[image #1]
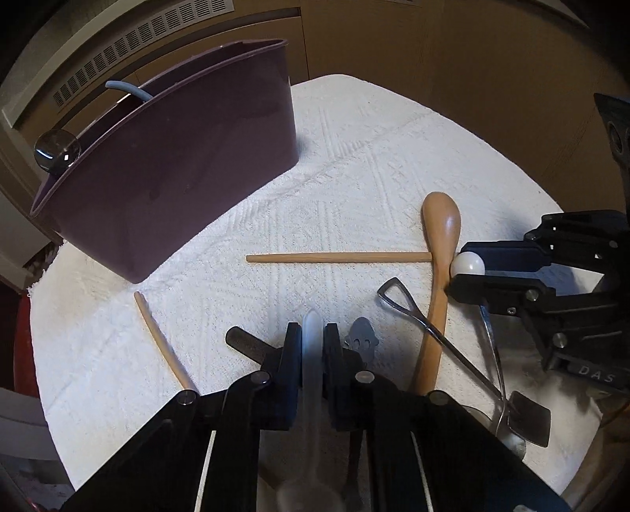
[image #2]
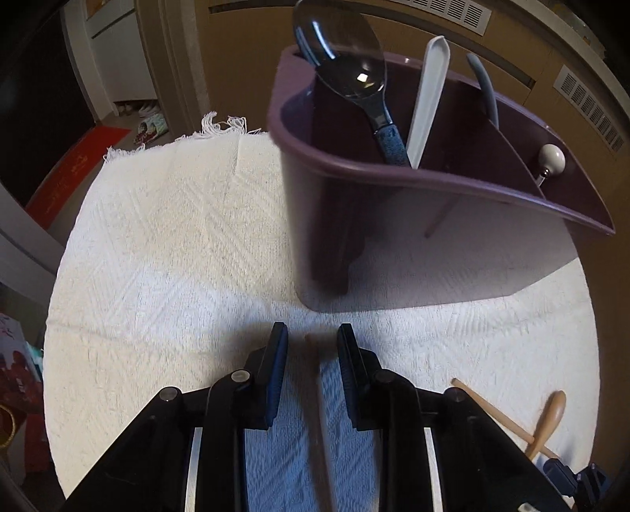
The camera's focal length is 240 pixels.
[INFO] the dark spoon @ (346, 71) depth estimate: 6.3 centimeters
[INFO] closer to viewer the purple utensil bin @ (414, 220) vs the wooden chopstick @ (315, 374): the purple utensil bin
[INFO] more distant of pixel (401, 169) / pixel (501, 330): pixel (501, 330)
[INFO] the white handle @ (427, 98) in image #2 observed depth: 7.7 centimeters
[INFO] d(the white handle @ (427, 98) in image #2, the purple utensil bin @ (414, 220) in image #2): 7.2 centimeters
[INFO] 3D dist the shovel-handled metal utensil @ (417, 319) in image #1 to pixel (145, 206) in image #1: 17.5 centimeters
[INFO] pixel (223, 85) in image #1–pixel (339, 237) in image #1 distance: 11.8 centimeters
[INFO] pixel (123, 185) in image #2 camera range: 16.2 centimeters
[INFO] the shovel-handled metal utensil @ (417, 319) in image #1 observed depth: 12.6 centimeters
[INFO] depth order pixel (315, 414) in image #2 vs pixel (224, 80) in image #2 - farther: pixel (224, 80) in image #2
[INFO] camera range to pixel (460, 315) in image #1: 12.5 centimeters
